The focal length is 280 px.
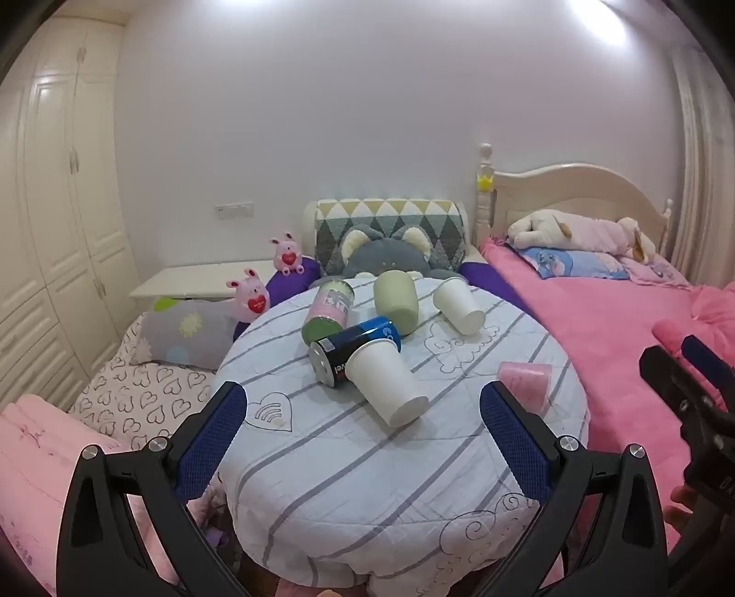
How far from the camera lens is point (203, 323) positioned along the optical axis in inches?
40.34

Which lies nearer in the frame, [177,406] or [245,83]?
[177,406]

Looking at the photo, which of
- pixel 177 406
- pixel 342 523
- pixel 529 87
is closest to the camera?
pixel 342 523

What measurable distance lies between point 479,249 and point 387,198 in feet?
1.701

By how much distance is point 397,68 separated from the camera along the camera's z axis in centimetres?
97.7

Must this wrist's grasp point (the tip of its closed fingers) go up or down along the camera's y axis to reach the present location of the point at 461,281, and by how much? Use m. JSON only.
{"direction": "up", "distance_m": 0.071}

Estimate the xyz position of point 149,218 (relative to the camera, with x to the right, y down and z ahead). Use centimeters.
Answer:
(-136.5, -53.8, 138.8)

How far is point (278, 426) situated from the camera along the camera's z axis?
296 mm

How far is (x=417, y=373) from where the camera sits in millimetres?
376

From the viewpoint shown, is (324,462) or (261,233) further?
(261,233)

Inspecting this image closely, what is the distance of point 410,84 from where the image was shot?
101.4 centimetres

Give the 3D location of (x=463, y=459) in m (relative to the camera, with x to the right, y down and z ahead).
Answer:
(0.106, 0.164, 0.248)

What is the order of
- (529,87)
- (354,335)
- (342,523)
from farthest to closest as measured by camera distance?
1. (529,87)
2. (354,335)
3. (342,523)

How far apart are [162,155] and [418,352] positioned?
175.4 cm

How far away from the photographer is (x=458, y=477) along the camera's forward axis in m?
0.230

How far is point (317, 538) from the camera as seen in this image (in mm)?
190

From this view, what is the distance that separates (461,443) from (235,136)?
60.97 inches

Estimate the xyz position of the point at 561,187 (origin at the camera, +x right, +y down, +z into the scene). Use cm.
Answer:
(107.7, -61.4, 114.8)

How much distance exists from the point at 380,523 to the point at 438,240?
1.124 m

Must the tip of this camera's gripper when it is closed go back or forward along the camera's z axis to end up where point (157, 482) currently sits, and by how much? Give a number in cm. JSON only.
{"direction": "back", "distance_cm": 8.3}

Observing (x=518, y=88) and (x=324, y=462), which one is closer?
(x=324, y=462)

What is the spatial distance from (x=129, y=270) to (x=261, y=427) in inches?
76.78

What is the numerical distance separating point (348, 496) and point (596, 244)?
1567 millimetres

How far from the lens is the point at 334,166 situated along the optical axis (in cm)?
124.8

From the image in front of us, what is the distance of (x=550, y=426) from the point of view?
0.261 m

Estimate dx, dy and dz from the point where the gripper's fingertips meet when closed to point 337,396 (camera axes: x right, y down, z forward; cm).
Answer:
(-2.9, 8.3, 21.1)

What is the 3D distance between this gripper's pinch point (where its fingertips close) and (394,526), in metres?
0.178
